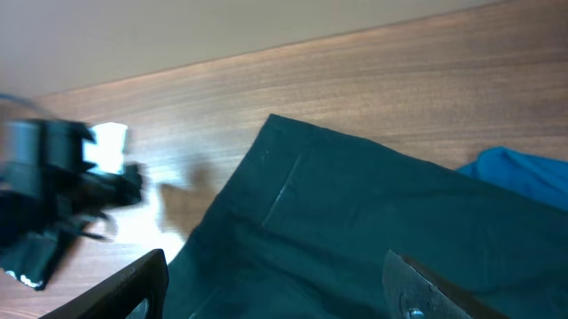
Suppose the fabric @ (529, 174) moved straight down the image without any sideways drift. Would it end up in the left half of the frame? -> No
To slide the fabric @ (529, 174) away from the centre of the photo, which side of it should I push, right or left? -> Left
